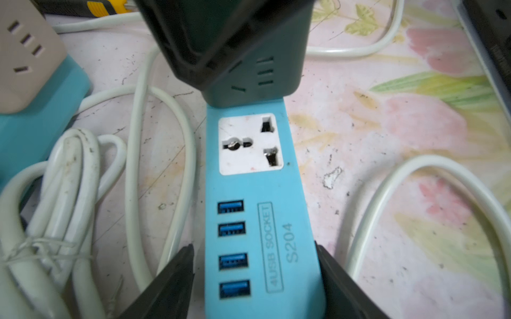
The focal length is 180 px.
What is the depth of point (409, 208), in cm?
11.4
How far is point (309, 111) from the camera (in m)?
0.14
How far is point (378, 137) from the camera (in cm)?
13.5
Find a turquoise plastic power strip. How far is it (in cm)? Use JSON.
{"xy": [263, 273], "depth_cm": 7.5}
